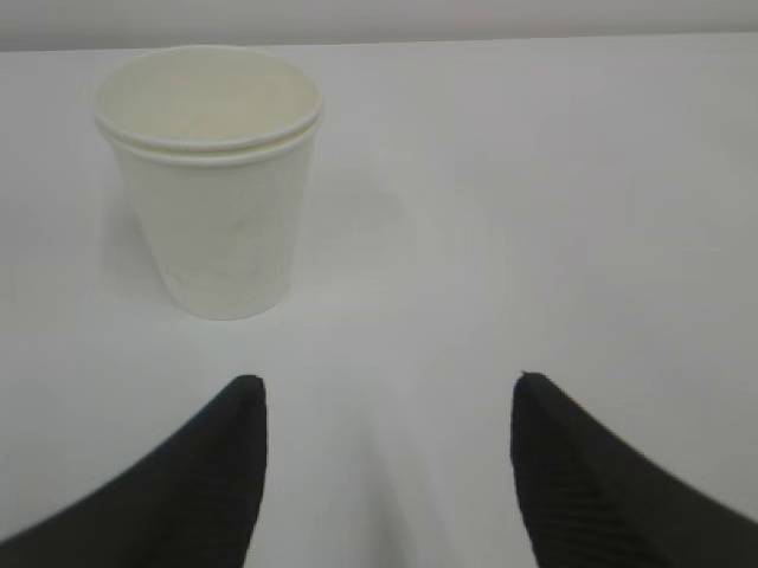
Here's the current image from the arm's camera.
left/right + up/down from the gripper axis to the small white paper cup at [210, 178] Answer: Shift 5.6cm left and 3.3cm up.
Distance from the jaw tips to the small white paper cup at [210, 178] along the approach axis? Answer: It's 7.9cm.
